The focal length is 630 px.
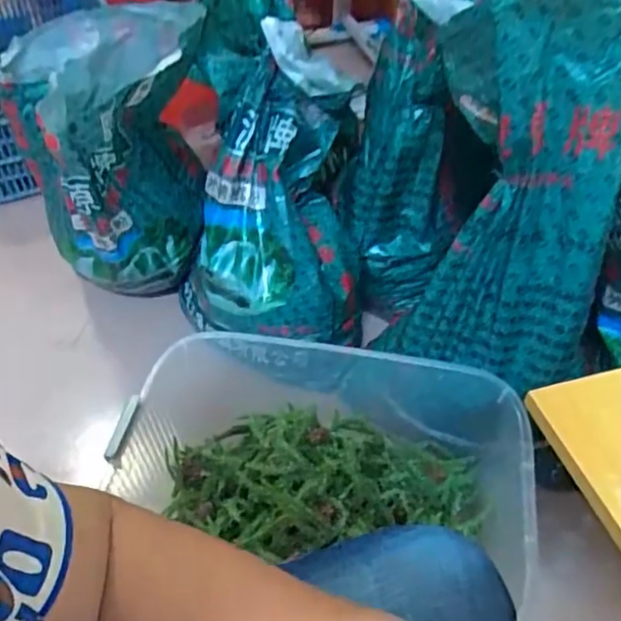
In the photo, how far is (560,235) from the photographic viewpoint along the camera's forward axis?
0.674 metres

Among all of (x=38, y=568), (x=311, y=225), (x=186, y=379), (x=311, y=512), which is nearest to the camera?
(x=38, y=568)

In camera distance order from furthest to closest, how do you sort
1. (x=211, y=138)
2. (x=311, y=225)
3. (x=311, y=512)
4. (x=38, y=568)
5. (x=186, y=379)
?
(x=211, y=138) → (x=186, y=379) → (x=311, y=225) → (x=311, y=512) → (x=38, y=568)

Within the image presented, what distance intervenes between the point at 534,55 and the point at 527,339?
314 millimetres

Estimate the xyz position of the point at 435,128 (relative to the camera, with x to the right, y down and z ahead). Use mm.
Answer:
(168, -244, 884)

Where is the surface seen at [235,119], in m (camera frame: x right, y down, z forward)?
(-0.106, -0.266, 0.898)

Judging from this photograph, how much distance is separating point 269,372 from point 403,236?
306 mm

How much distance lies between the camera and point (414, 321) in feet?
2.615

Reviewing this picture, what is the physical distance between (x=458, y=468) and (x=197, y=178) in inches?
24.75

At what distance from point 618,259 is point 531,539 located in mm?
378

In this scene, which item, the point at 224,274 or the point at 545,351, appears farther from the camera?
the point at 224,274

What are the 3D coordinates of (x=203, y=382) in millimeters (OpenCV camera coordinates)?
(-191, 129, 1107)

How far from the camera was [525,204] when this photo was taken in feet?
2.152

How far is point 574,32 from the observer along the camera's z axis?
573mm

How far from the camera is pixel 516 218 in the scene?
0.667 meters

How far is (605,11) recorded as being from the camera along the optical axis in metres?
0.559

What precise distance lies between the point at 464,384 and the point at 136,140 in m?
0.593

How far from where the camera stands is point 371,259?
102.2 centimetres

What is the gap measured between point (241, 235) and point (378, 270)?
9.21 inches

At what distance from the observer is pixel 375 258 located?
102.1 cm

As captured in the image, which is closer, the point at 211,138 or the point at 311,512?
the point at 311,512

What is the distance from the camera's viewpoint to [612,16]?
1.850ft

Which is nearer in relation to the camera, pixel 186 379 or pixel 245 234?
pixel 245 234
